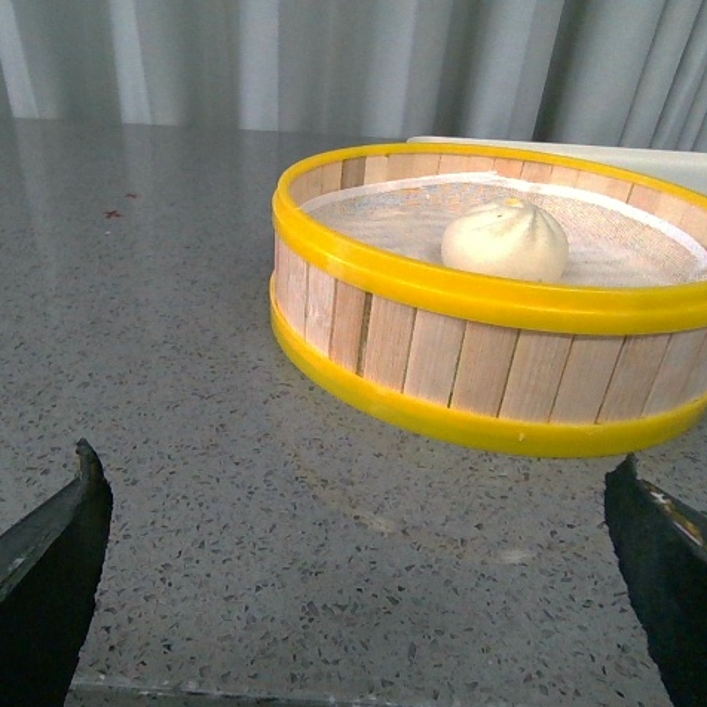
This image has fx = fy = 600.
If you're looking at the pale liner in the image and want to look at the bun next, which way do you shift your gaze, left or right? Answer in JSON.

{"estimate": "right"}

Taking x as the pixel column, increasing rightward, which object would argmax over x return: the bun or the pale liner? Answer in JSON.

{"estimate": "the bun"}

